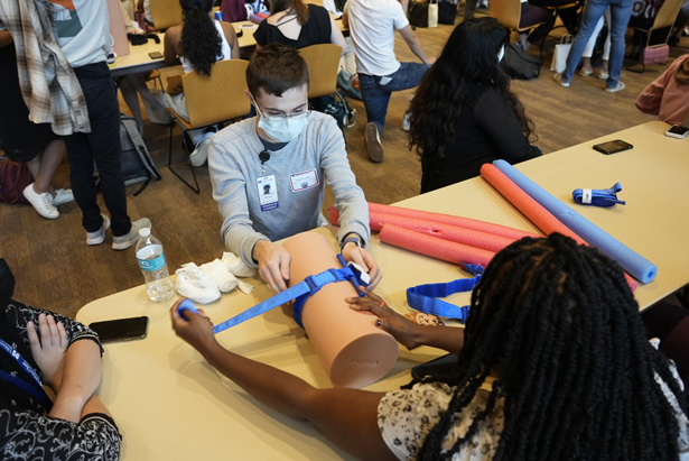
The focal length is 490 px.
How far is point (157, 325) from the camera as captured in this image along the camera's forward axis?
49.8 inches

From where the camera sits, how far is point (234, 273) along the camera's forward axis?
1.39 meters

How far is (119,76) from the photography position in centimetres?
345

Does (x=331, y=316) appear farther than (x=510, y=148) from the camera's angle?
No

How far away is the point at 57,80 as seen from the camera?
2.24 m

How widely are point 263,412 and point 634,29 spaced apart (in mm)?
5911

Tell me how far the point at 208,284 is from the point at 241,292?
0.09 m

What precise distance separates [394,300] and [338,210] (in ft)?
1.27

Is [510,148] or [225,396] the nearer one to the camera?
[225,396]

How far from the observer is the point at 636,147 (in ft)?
6.88

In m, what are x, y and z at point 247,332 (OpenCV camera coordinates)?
(-0.25, 0.26, 1.24)

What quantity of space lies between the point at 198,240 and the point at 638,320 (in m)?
2.53

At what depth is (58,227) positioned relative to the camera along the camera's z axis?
3.06 meters

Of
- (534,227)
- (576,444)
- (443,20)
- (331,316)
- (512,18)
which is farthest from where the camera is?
(443,20)

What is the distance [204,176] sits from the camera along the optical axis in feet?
11.7

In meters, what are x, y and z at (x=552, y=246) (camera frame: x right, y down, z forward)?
(0.33, 0.02, 0.78)

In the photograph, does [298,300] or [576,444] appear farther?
[298,300]

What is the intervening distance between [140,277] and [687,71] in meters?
2.82

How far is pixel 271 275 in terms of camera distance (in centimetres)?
121

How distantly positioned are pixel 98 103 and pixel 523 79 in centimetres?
423

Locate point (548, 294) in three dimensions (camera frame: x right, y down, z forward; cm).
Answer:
(30, 9, 72)

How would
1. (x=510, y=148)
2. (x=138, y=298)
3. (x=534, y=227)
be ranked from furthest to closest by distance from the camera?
(x=510, y=148), (x=534, y=227), (x=138, y=298)

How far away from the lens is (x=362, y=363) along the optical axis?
1.07 metres
